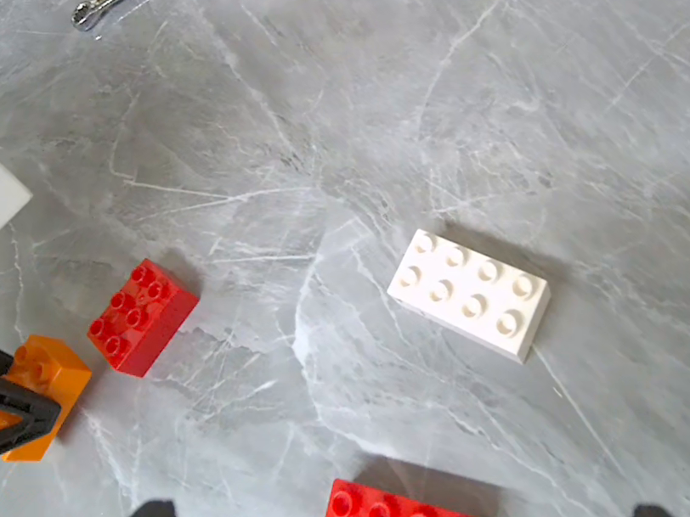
How broad is the white brick? Roughly is fine. Don't use digits.
Three centimetres.
If you measured the white brick with a tape, what would you get along its longest side? Roughly is fine. Don't use digits.
Seven centimetres.
